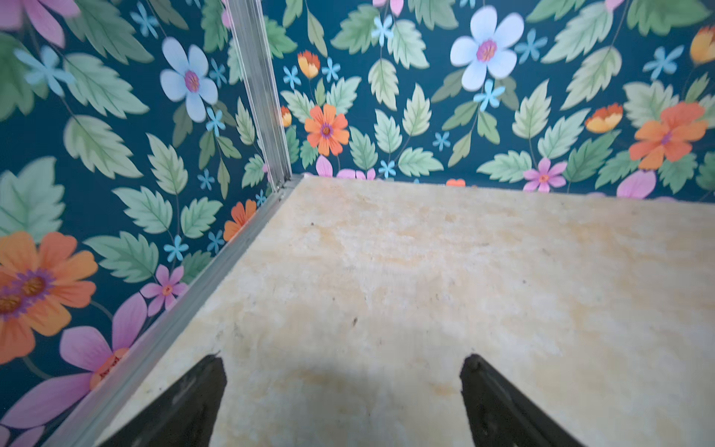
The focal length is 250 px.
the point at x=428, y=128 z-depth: 39 centimetres.
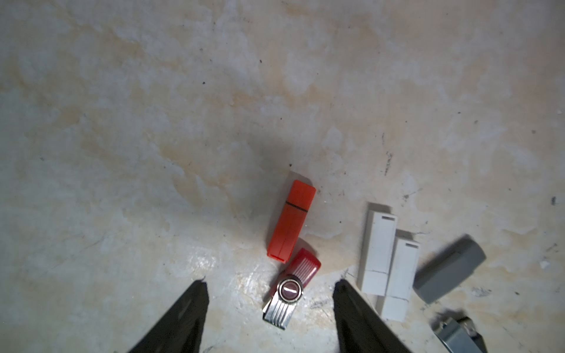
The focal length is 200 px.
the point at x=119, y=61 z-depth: 14 centimetres.
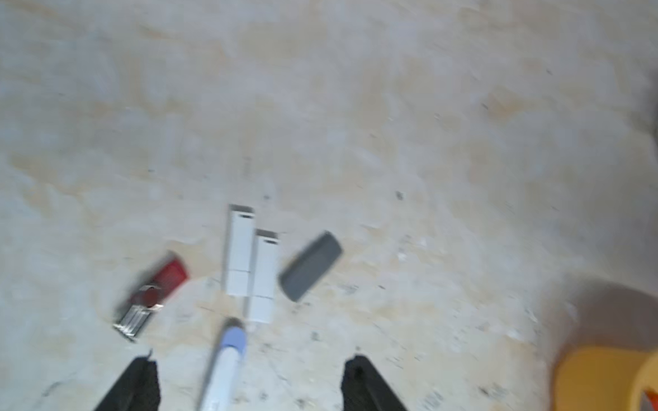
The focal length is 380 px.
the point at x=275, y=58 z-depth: 30 centimetres.
